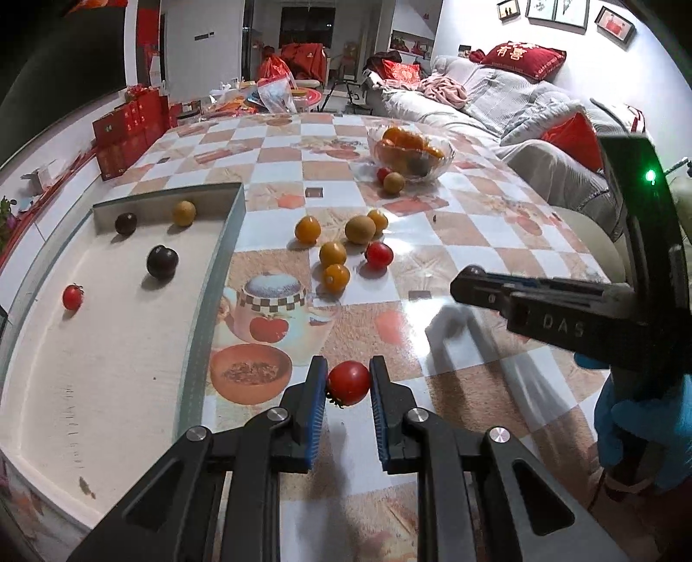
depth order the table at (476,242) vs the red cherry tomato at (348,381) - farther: table
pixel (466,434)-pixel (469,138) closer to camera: pixel (466,434)
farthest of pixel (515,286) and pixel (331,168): pixel (331,168)
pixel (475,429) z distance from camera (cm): 14.1
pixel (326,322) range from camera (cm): 18.2
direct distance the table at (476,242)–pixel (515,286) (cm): 15.4
